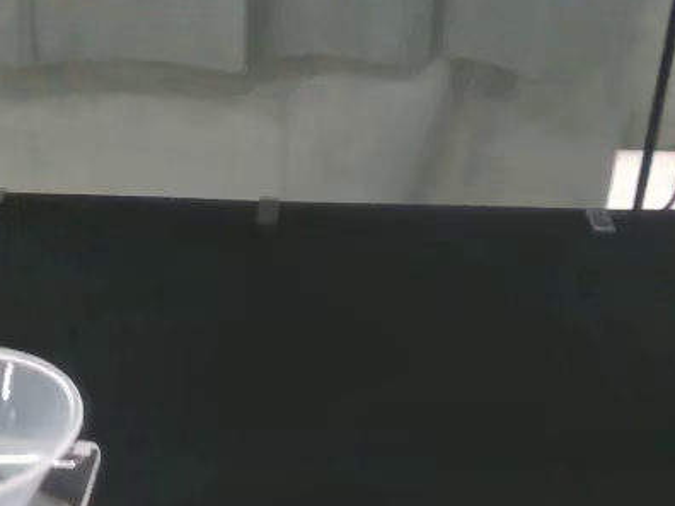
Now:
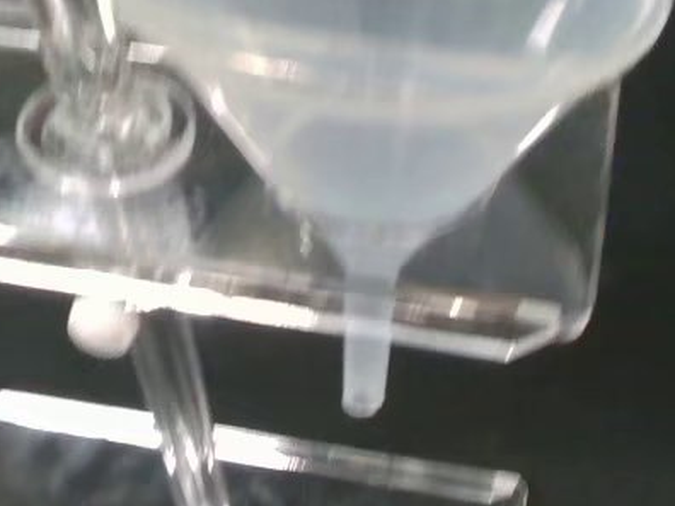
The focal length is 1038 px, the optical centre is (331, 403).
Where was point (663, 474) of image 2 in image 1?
out of view
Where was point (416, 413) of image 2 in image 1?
out of view
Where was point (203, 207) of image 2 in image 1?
out of view
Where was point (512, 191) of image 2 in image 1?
out of view
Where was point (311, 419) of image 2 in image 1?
out of view
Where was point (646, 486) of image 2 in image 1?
out of view
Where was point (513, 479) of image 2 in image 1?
out of view
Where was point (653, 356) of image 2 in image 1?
out of view
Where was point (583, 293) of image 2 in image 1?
out of view
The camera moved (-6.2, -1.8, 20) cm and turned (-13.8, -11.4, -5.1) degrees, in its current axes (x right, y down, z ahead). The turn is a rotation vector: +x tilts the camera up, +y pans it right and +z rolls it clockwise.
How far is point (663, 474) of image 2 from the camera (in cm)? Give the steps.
In image 1: out of view, so can't triangulate
Depth ≈ 36.7 cm
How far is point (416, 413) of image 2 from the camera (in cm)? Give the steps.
In image 1: out of view, so can't triangulate
Depth ≈ 38.9 cm
